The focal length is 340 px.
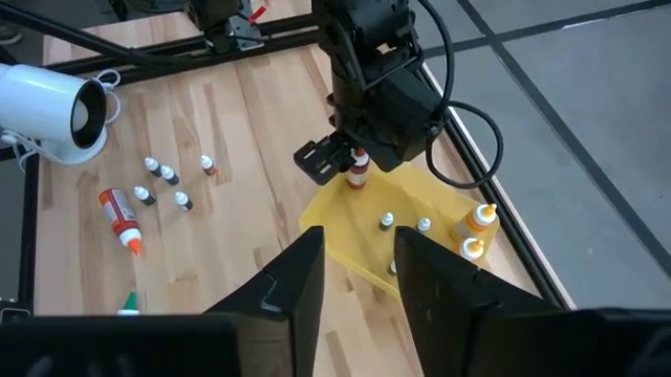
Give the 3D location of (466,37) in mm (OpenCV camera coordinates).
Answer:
(801, -907, 2055)

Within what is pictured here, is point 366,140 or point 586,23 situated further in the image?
point 586,23

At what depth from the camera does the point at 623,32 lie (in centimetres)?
212.4

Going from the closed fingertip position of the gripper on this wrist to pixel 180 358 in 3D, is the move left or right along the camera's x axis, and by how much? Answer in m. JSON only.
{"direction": "left", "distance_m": 0.026}

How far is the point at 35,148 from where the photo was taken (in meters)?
0.54

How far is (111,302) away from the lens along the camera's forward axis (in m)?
0.50

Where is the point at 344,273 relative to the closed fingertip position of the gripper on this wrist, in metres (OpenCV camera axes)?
(0.006, 0.117, 0.422)

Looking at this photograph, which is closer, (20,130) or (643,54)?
(20,130)

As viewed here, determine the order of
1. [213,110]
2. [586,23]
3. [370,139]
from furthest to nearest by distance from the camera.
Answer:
[586,23]
[213,110]
[370,139]

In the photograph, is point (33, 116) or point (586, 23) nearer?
point (33, 116)

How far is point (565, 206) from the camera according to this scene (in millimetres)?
1557

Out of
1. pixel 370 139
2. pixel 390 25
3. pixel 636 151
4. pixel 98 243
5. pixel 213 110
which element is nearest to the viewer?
pixel 390 25

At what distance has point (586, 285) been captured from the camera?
139.3 centimetres

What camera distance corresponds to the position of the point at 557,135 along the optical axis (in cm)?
174.2

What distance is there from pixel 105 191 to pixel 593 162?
2.01m

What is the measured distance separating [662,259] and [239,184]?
6.030ft

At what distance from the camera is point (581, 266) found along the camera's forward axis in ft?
4.69

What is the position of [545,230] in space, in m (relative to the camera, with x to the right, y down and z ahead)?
(0.935, 0.195, 1.496)

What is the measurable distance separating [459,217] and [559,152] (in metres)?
1.47

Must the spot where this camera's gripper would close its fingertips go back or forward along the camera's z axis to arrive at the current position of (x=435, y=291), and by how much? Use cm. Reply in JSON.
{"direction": "back", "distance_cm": 3.3}

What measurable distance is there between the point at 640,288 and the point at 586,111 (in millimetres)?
936

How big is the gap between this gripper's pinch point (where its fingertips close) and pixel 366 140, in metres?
0.31

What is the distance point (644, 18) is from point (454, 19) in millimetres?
1254

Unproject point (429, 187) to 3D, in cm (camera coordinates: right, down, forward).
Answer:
(15.7, 0.2, 56.0)

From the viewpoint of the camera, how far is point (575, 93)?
74.05 inches

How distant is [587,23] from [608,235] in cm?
147.0

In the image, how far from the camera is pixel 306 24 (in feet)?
2.51
